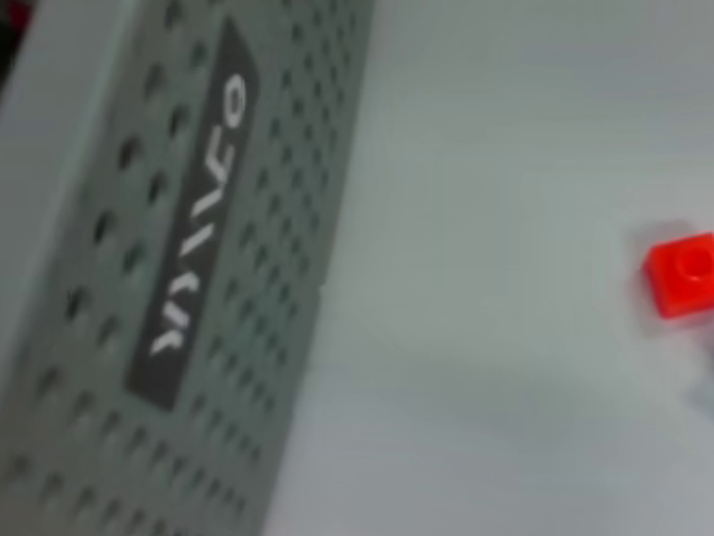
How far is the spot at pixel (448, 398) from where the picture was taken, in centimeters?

25.4 centimeters

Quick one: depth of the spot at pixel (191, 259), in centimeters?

16.4 centimeters

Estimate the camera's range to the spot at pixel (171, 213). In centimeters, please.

15.3 centimeters

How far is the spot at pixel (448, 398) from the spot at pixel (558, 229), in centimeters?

5.0 centimeters

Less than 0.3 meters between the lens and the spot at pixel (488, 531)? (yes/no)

Yes

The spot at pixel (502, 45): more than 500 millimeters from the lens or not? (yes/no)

No

